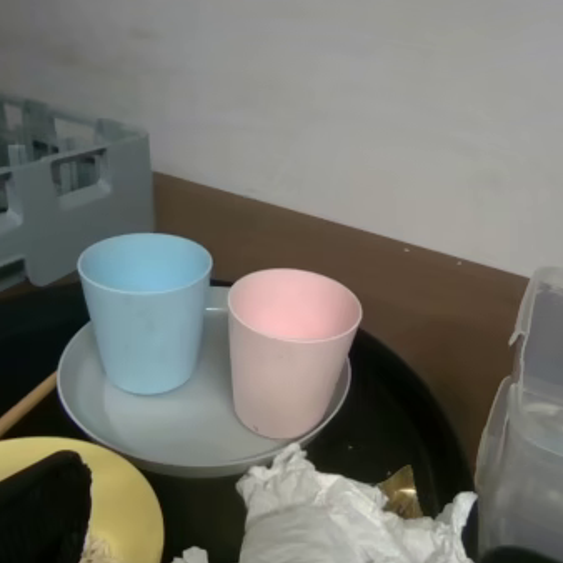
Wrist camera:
Input: Identify the direction, left or right, in which the plate near (174, 428) must move to be horizontally centred in the picture.
Output: right
Input: Is the blue cup narrow enough for the fingers, given they open to 90 millimeters? Return a boolean.
Output: true
Input: Given the location of the blue cup near (144, 269), what camera-frame translation (left/right, up/down, forward/back) would bring the plate near (174, 428) to it?
Output: left: 27 millimeters, up: 98 millimeters, forward: 24 millimeters
